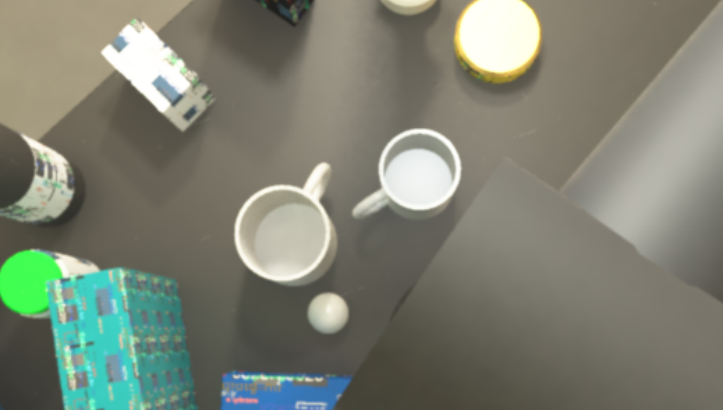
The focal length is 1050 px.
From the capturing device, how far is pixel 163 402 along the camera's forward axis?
90.3 centimetres

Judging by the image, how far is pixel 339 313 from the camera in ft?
3.323

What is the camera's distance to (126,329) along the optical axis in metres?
0.840

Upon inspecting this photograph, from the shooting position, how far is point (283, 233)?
1056 mm

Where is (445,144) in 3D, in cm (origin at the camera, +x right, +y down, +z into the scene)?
(7.8, -5.6, 98.0)

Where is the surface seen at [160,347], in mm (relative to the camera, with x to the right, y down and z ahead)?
(-180, 128, 931)

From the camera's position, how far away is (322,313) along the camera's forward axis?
101.0 centimetres

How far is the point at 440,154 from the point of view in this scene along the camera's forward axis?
1041 mm

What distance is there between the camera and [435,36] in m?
1.079

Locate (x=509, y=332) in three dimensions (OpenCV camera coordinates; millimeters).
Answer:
(44, 38, 312)

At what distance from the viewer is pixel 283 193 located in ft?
3.207

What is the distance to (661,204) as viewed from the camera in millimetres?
351
